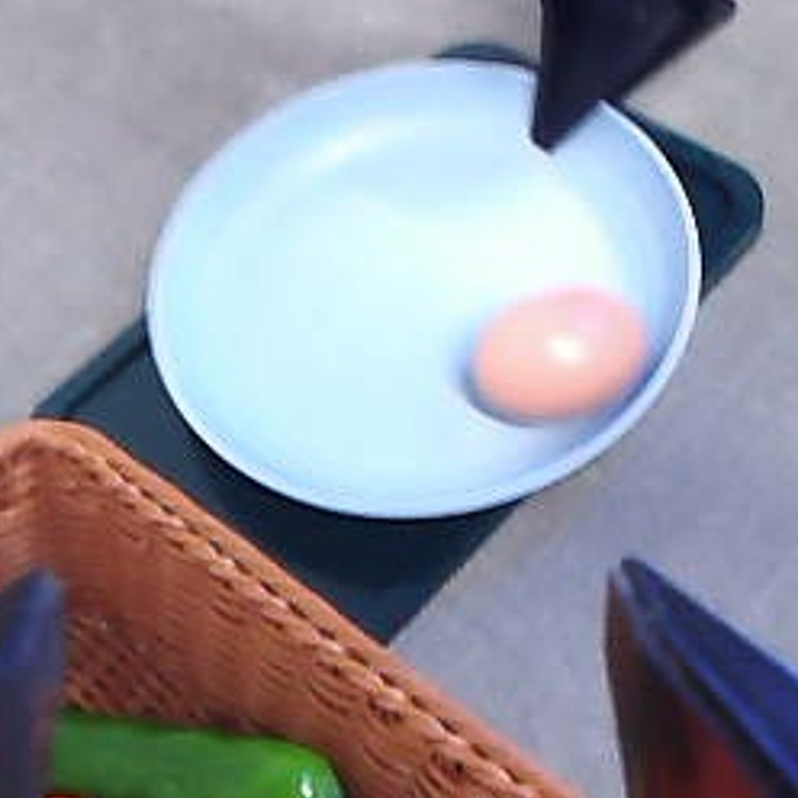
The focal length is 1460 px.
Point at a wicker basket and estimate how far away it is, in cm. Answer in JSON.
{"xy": [284, 645], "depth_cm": 42.9}
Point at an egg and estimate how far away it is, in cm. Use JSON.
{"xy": [561, 355], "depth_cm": 51.4}
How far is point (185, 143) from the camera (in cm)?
65.3
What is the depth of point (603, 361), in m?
0.51
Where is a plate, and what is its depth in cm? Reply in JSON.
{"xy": [329, 304], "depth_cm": 57.9}
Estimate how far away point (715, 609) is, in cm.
47.8
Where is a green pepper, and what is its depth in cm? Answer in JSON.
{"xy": [201, 780], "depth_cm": 42.2}
